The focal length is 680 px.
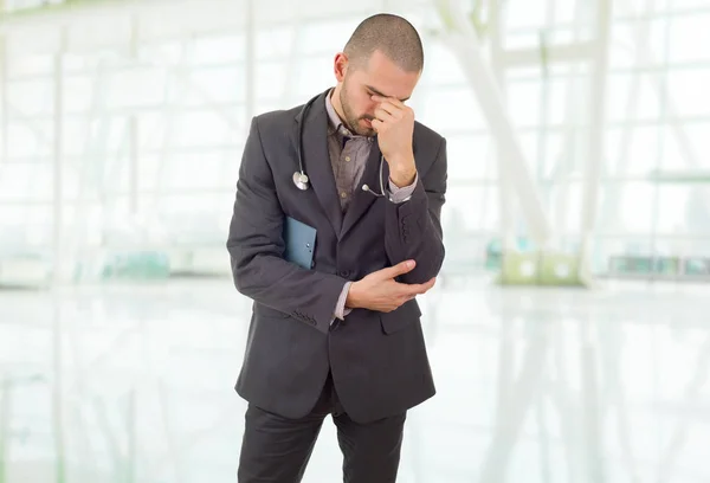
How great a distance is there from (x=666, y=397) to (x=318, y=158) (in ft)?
11.8

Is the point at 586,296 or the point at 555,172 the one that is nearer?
the point at 586,296

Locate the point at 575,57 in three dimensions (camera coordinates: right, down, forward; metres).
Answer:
(3.76, -3.13, 11.66)

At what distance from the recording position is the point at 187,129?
53.5 ft

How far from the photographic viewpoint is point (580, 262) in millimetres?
12469

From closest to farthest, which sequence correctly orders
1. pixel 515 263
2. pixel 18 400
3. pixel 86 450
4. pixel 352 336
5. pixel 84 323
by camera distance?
pixel 352 336
pixel 86 450
pixel 18 400
pixel 84 323
pixel 515 263

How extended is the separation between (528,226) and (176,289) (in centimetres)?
650

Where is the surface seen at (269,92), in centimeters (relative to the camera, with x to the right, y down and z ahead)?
(-198, -344, 1584)

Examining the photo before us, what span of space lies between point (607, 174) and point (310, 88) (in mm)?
6807

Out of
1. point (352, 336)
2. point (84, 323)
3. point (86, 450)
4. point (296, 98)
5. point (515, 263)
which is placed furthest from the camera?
point (296, 98)

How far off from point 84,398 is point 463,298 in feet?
24.1

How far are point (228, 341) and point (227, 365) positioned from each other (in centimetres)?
111

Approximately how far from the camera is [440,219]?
142cm

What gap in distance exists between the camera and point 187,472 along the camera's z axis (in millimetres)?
2729

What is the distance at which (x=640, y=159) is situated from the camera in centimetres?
1355

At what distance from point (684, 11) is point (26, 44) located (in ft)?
42.6

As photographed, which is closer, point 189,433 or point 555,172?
point 189,433

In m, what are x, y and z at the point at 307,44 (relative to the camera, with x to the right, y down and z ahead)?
(-1.09, -4.50, 15.65)

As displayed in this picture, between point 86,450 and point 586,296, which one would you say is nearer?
point 86,450

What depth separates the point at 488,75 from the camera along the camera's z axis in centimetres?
997

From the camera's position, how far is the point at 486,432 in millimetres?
3279

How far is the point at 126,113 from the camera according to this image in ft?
53.5

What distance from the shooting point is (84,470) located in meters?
2.77
